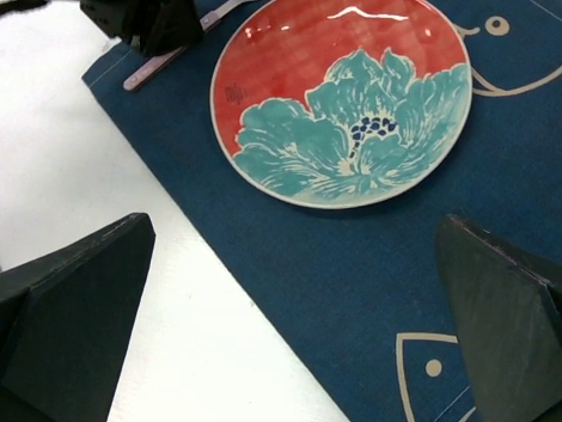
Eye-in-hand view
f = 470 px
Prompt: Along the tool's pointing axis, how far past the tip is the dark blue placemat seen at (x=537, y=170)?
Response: 14.4 centimeters

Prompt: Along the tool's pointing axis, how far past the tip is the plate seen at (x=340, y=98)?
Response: 21.9 centimeters

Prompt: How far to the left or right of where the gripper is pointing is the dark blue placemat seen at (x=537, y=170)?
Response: right by 18.6 centimeters

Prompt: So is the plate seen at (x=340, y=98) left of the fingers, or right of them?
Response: right

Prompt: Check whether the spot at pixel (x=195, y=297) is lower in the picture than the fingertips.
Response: yes

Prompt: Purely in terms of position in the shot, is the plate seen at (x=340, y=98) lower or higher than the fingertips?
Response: higher

